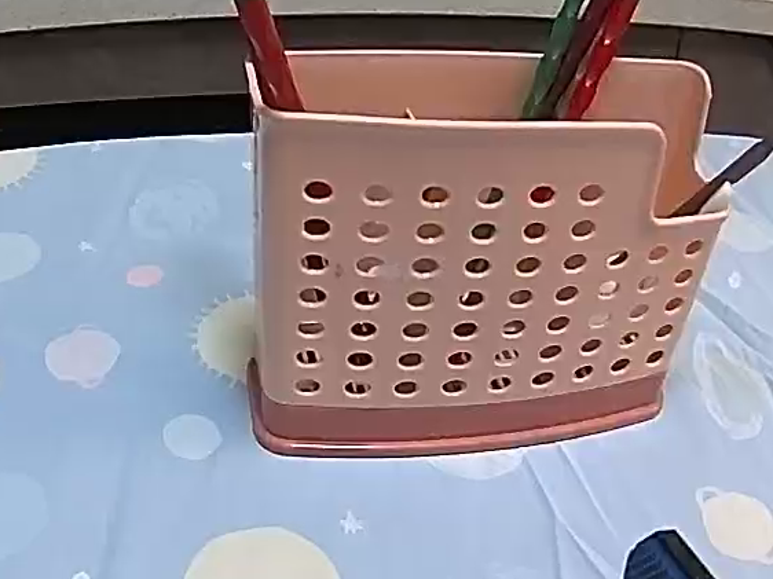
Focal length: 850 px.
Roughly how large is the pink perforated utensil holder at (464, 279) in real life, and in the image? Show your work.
Actual size ≈ 15.8 cm
Edges: (486, 447), (491, 53)
Size in the image = √((491 − 486)² + (447 − 53)²) = 394 px
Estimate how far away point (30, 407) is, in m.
0.35
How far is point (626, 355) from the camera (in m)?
0.33
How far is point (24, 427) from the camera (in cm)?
34.5
